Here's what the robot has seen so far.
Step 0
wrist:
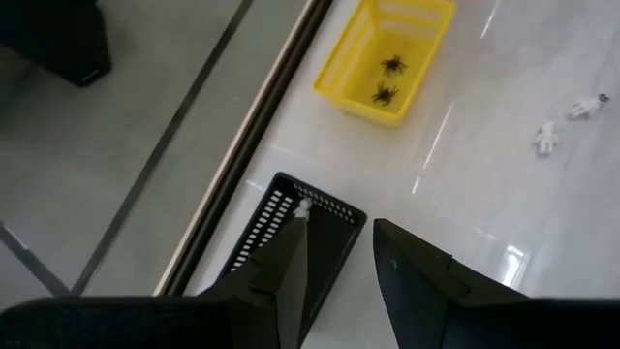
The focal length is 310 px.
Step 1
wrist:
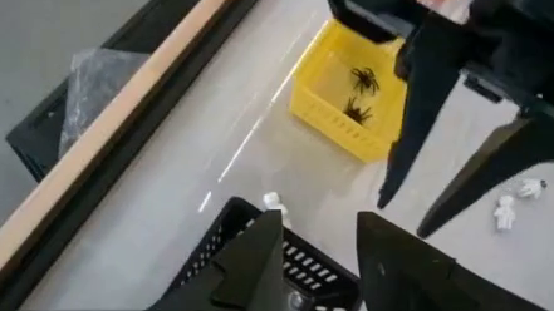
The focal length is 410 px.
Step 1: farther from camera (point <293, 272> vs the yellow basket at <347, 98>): The yellow basket at <347, 98>
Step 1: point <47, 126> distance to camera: 0.643 m
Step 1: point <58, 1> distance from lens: 1.262 m
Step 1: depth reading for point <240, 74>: 0.371 m
